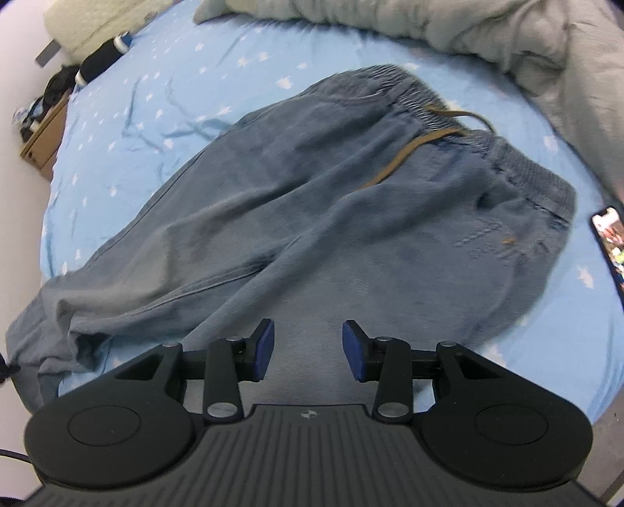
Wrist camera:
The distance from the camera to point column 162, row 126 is 47.2 centimeters.
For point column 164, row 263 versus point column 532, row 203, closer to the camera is point column 532, row 203.
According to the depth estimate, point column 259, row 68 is 46.3 centimeters from the camera.
